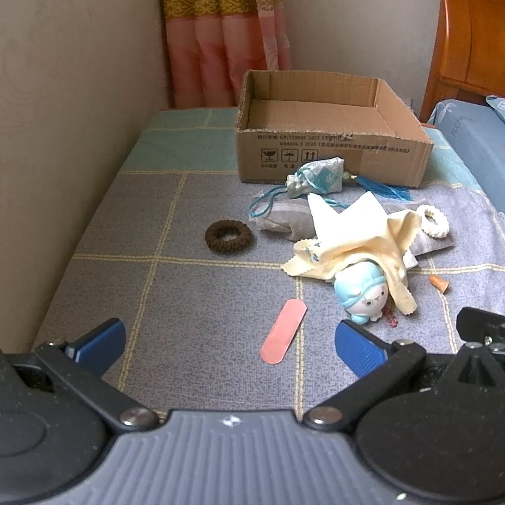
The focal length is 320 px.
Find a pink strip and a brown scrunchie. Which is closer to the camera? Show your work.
Pink strip: pixel (282, 331), depth ≈ 26.9 cm
Brown scrunchie: pixel (228, 236), depth ≈ 34.7 cm
Comparison: 26.9 < 34.7
Closer: pink strip
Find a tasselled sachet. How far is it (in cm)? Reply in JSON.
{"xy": [317, 177], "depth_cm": 36.5}
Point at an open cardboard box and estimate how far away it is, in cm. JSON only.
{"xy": [368, 161], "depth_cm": 36.3}
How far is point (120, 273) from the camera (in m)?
0.325
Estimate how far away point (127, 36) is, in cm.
47.6
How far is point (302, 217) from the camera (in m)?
0.328
